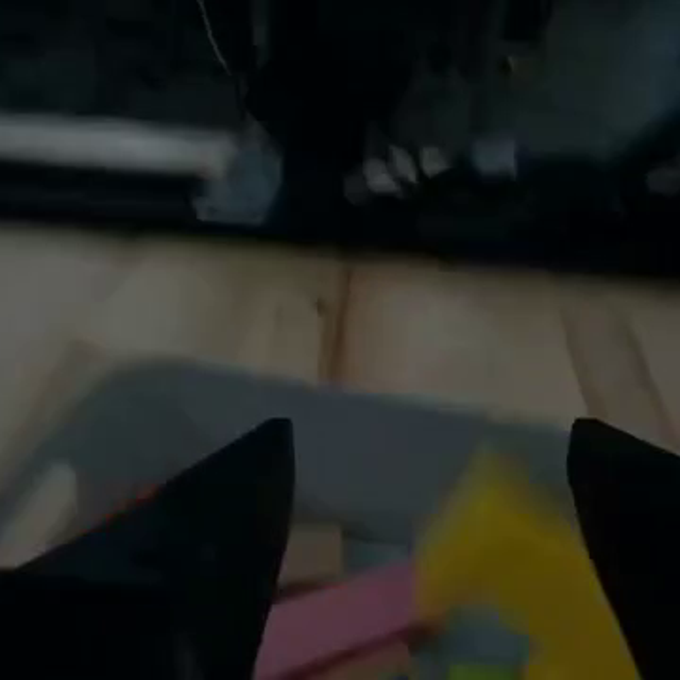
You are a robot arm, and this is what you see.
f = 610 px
- Give me the in-plane correction for aiming the gripper at the pink block. A rough figure will do.
- 27 mm left, 99 mm down
- Report the distance the pink block lies ahead of the fingertips along the gripper's heading. A rough figure will do.
- Roughly 61 mm
